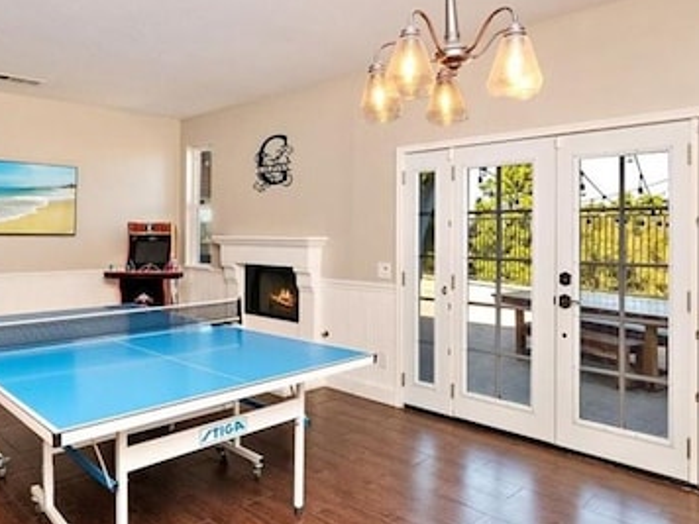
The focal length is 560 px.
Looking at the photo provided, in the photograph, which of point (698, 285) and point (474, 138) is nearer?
point (698, 285)

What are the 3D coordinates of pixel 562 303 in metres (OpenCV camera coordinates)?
(1.35, 0.25, 3.74)

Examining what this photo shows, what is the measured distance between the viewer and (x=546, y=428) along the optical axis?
3.86 m

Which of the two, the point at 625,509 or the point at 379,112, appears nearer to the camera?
the point at 379,112

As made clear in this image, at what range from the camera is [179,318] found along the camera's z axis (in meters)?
3.89

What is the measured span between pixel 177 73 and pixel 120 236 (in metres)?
2.38

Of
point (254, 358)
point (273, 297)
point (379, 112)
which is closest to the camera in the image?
point (379, 112)

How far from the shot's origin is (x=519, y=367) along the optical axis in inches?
157

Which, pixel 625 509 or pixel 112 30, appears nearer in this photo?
pixel 625 509

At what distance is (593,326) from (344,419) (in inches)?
73.8

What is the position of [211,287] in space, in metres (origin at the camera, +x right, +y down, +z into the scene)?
(-1.59, 0.27, 6.39)

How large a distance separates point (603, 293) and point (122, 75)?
4113 millimetres

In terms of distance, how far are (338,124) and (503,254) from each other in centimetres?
188

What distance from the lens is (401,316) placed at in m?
4.61

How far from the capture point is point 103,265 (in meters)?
6.16

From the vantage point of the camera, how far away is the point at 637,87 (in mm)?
3325

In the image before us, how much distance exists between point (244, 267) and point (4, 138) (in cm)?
269

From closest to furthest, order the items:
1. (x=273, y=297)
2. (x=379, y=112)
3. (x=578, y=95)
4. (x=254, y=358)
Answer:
(x=379, y=112) < (x=254, y=358) < (x=578, y=95) < (x=273, y=297)

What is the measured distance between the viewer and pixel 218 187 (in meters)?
6.27

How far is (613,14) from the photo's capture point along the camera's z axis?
3355 millimetres

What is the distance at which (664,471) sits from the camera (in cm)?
341

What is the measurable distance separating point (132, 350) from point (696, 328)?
10.1 ft

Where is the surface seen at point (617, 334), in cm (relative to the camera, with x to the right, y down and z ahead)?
(161, 42, 356)
